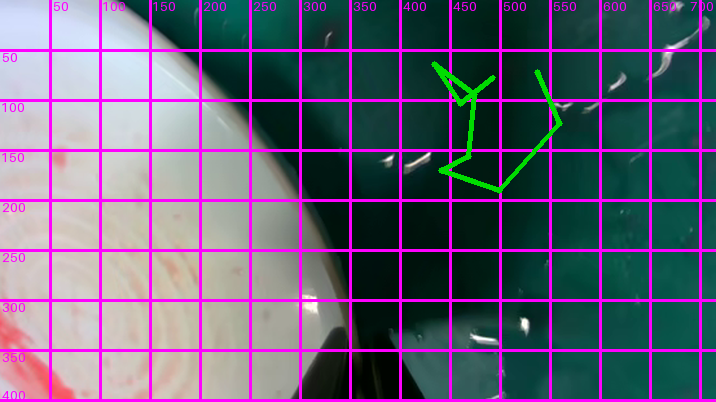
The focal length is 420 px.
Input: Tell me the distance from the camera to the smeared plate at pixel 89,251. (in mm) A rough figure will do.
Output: 120
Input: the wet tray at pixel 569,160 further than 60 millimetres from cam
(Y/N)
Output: Y.
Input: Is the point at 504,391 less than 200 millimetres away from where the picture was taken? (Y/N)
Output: Y.
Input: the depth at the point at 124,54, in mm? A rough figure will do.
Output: 99
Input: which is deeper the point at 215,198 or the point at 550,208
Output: point at 215,198
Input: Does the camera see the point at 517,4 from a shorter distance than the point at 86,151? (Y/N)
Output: Y.
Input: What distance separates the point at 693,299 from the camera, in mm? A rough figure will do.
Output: 84
